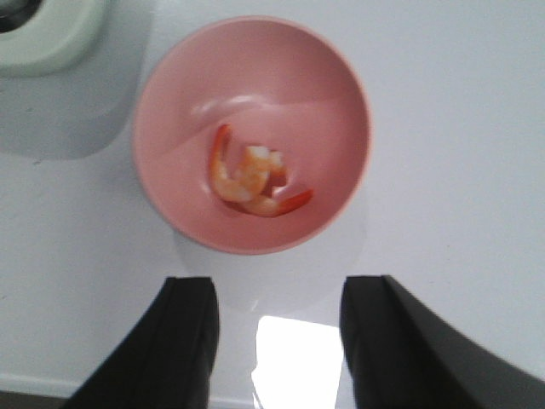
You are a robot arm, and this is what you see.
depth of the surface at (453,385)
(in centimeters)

7.0 centimeters

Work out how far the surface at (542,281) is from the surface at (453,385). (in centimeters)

28.9 centimeters

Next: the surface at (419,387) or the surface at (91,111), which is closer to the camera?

the surface at (419,387)

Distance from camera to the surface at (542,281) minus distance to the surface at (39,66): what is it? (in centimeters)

6.3 centimeters

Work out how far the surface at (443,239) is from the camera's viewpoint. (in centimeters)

30.2 centimeters

